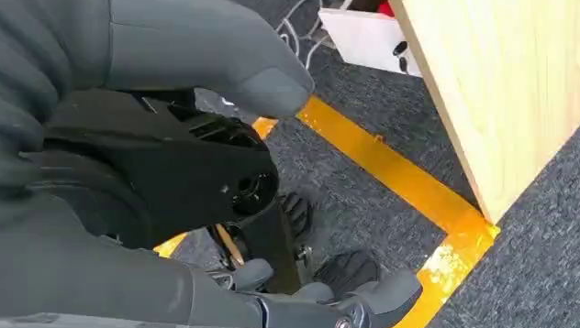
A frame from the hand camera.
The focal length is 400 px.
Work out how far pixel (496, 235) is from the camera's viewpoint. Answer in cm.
59.6 centimeters

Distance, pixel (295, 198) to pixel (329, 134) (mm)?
157 millimeters

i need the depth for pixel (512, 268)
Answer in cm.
56.3 centimeters

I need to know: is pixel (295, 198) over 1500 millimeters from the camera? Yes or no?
no

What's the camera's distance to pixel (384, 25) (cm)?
73.1 centimeters

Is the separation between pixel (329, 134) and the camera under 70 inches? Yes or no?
yes

